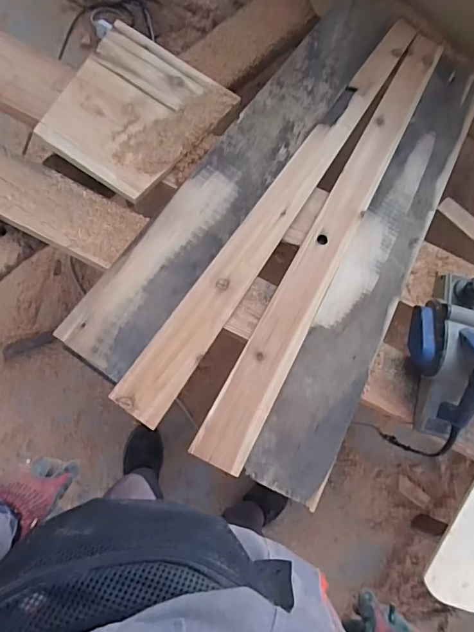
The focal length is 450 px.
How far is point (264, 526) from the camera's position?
130.9cm

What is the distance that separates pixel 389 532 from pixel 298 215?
1.02 meters

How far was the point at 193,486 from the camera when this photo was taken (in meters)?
1.34

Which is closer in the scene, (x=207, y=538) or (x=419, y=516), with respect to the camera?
(x=207, y=538)

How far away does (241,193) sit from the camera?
937 mm

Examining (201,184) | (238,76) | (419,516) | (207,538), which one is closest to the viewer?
(207,538)

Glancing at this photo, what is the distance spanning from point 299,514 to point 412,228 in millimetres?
889

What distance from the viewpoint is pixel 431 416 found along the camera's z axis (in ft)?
2.87

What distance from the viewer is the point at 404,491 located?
1.39 meters

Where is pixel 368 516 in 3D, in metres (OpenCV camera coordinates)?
(0.399, 0.608, 1.382)

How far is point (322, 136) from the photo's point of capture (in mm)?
981

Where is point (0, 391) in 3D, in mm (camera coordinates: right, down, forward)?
(-695, 222, 1338)

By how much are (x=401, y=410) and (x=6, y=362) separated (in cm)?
110.5

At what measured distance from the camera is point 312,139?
0.97 meters

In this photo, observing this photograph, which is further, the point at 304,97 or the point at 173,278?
the point at 304,97

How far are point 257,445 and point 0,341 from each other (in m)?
0.91

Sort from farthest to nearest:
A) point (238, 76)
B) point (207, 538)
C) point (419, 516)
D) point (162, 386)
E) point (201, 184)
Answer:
point (419, 516)
point (238, 76)
point (201, 184)
point (162, 386)
point (207, 538)

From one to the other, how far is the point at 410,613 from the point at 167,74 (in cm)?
156.6

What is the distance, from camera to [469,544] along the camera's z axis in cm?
85.8

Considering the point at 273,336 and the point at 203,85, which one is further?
the point at 203,85

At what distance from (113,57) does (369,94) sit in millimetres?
560

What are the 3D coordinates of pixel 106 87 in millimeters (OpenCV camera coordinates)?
(-270, -475, 943)

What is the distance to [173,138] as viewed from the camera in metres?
0.93
